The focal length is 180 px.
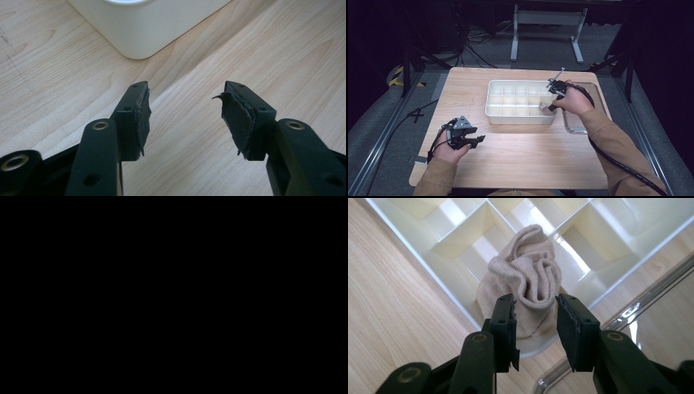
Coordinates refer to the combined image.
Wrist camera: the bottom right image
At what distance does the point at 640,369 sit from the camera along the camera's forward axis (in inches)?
2.01

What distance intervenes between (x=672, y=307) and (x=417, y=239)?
10.28 inches

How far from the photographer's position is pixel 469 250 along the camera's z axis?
19.6 cm

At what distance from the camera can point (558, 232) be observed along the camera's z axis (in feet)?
0.559

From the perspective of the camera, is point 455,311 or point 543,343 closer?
point 543,343

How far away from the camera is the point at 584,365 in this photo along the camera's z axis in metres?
0.072

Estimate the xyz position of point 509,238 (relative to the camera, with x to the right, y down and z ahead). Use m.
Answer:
(-0.011, -0.061, 0.189)

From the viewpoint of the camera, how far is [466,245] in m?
0.187

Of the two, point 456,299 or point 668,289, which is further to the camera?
point 668,289

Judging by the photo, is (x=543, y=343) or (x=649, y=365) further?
(x=543, y=343)

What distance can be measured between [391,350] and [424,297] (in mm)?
72

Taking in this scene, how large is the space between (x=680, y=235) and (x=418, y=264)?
0.956 feet

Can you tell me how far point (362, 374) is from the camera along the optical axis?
0.655 feet

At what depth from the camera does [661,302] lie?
0.192 meters

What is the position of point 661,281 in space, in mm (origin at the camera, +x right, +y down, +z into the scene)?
(154, -16, 193)

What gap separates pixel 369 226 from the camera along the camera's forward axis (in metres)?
0.200

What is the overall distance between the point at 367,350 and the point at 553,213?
0.845 ft
